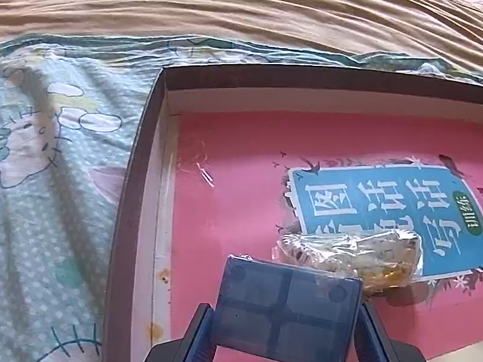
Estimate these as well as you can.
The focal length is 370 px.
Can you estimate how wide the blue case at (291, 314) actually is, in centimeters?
4.1
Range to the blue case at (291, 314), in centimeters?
10.2
